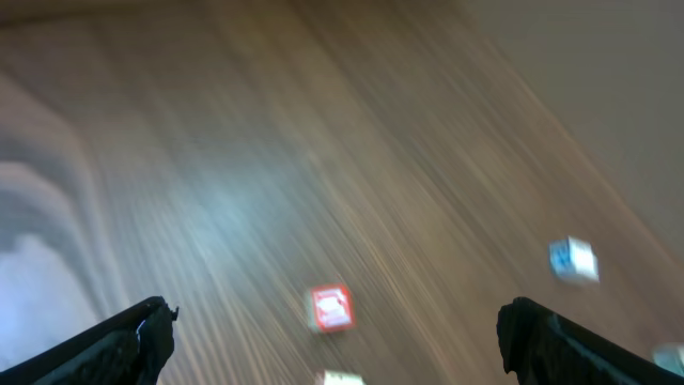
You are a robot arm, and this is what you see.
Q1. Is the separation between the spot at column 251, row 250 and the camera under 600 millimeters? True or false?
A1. true

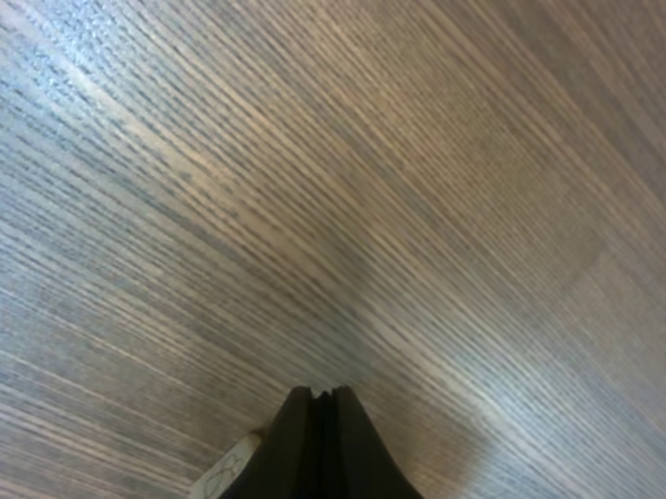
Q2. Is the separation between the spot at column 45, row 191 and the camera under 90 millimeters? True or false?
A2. false

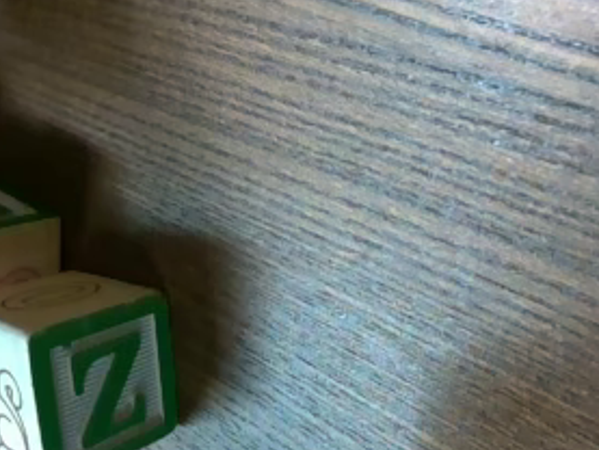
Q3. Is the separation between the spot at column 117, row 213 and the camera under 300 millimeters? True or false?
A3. true

